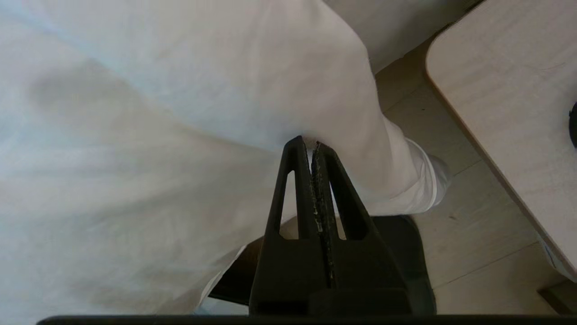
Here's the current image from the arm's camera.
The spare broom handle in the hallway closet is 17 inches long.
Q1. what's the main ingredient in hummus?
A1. Chickpeas

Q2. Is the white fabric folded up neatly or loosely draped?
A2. It's loosely draped, with soft creases.

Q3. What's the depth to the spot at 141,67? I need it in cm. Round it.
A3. 11

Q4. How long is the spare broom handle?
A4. It's 17 inches long.

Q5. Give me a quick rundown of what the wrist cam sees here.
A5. A large piece of white fabric fills the left and middle of the view, with a black two-fingered gripper in front of it. On the right there's a pale wood-look surface with a rounded corner, above a tan floor. Something dark is partly visible beneath the fabric.

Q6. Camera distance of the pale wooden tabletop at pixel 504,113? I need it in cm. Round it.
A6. 18

